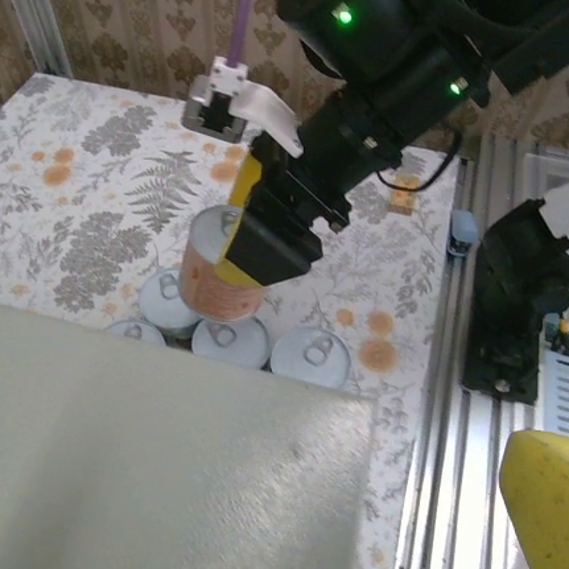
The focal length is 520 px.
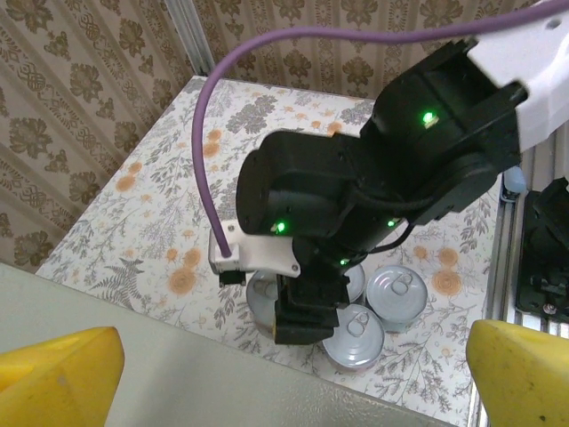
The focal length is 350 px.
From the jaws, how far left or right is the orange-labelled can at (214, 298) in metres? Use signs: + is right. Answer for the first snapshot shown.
-0.018
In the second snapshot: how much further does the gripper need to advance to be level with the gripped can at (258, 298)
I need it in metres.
0.218
